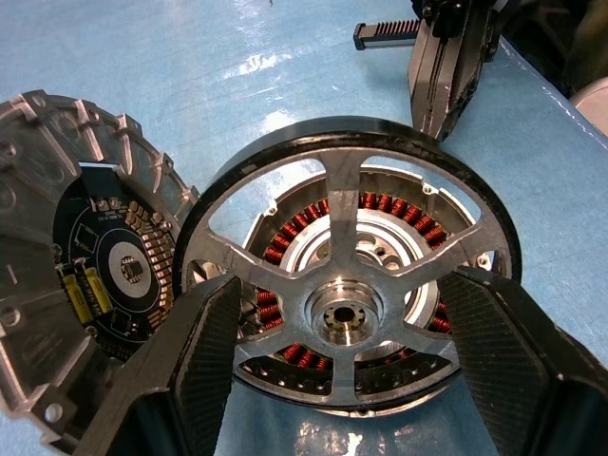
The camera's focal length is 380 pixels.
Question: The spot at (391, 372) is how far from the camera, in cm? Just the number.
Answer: 11.5

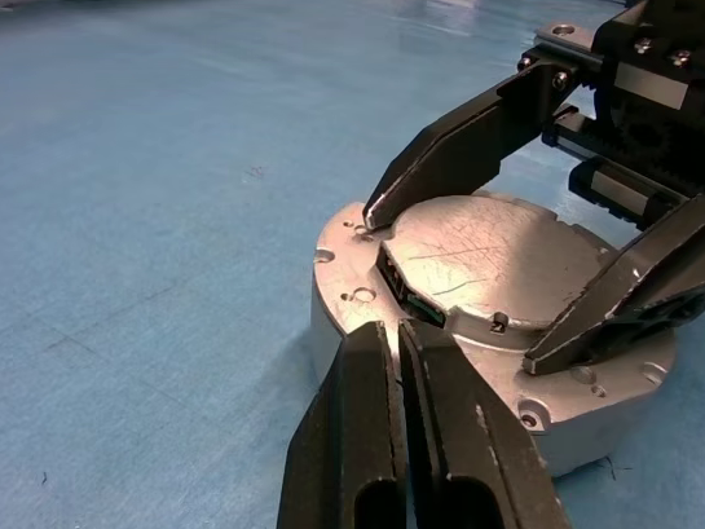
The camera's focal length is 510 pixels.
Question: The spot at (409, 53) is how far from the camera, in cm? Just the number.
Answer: 40.5

